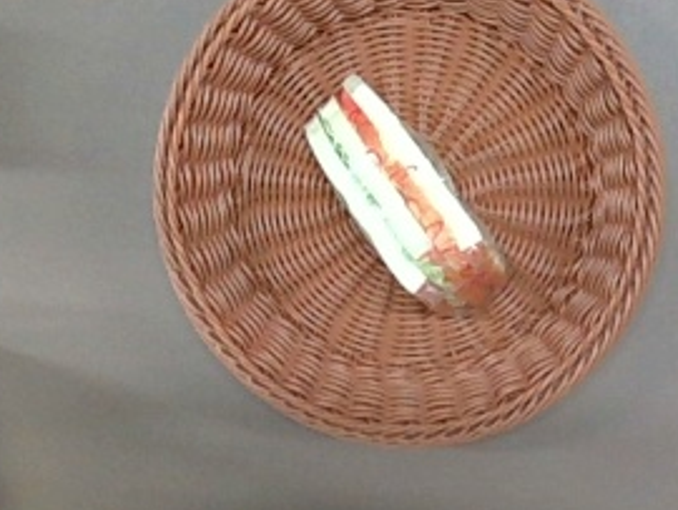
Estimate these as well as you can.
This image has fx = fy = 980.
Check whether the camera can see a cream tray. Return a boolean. False
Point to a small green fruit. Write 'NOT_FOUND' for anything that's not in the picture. NOT_FOUND
